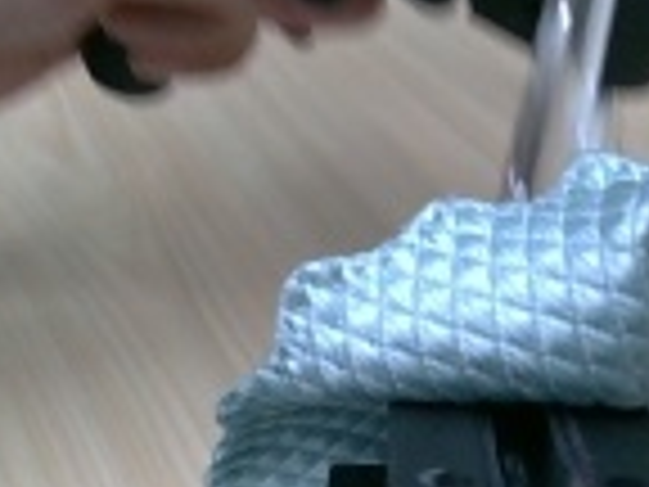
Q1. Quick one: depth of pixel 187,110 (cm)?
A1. 38.2 cm

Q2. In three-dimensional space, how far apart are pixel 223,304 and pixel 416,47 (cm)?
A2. 14.6 cm

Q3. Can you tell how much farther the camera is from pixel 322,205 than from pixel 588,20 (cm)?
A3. 17.1 cm

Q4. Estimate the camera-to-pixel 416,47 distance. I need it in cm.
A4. 39.1 cm

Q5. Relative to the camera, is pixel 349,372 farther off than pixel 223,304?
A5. no

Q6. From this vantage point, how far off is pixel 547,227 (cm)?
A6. 9.2 cm

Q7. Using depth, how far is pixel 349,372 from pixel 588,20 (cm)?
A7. 9.0 cm

